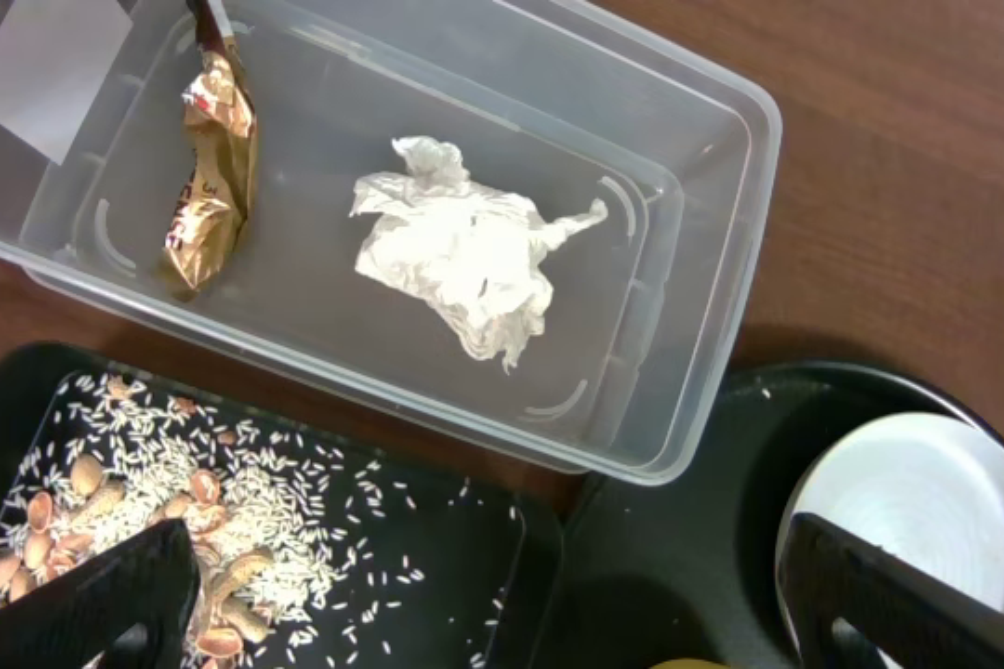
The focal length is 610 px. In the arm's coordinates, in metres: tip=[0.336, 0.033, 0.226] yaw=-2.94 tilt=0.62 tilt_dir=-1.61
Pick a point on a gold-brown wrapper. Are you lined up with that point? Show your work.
Gold-brown wrapper: pixel (214, 210)
Where the gripper would land if lowered vertically: (415, 461)
Offset right in the image ≈ -0.102 m
Offset up in the image ≈ 0.121 m
Image right, in the arm's axes = (cos(yaw), sin(yaw)) = (cos(-2.94), sin(-2.94)) = (-0.980, -0.200)
Image up, in the arm's axes = (-sin(yaw), cos(yaw)) = (0.200, -0.980)
Move = offset right × image right + offset up × image up = -0.102 × (-0.980, -0.200) + 0.121 × (0.200, -0.980) = (0.124, -0.098) m
Goal = tip + move = (0.336, 0.033) + (0.124, -0.098) = (0.460, -0.065) m
Length of the move = √(0.124² + (-0.098)²) = 0.158 m
Lined up (within 0.02 m)? 0.158 ≥ 0.02, so no
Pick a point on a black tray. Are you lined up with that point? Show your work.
Black tray: pixel (486, 549)
Where the gripper would land if lowered vertically: (415, 461)
Offset right in the image ≈ 0.038 m
Offset up in the image ≈ -0.047 m
Image right, in the arm's axes = (cos(yaw), sin(yaw)) = (cos(-2.94), sin(-2.94)) = (-0.980, -0.200)
Image up, in the arm's axes = (-sin(yaw), cos(yaw)) = (0.200, -0.980)
Move = offset right × image right + offset up × image up = 0.038 × (-0.980, -0.200) + (-0.047) × (0.200, -0.980) = (-0.047, 0.038) m
Goal = tip + move = (0.336, 0.033) + (-0.047, 0.038) = (0.289, 0.071) m
Length of the move = √((-0.047)² + 0.038²) = 0.060 m
Lined up (within 0.02 m)? 0.060 ≥ 0.02, so no
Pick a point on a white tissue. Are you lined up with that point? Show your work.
White tissue: pixel (462, 240)
Where the gripper would land if lowered vertically: (415, 461)
Offset right in the image ≈ 0.017 m
Offset up in the image ≈ 0.109 m
Image right, in the arm's axes = (cos(yaw), sin(yaw)) = (cos(-2.94), sin(-2.94)) = (-0.980, -0.200)
Image up, in the arm's axes = (-sin(yaw), cos(yaw)) = (0.200, -0.980)
Move = offset right × image right + offset up × image up = 0.017 × (-0.980, -0.200) + 0.109 × (0.200, -0.980) = (0.005, -0.110) m
Goal = tip + move = (0.336, 0.033) + (0.005, -0.110) = (0.341, -0.077) m
Length of the move = √(0.005² + (-0.110)²) = 0.110 m
Lined up (within 0.02 m)? 0.110 ≥ 0.02, so no
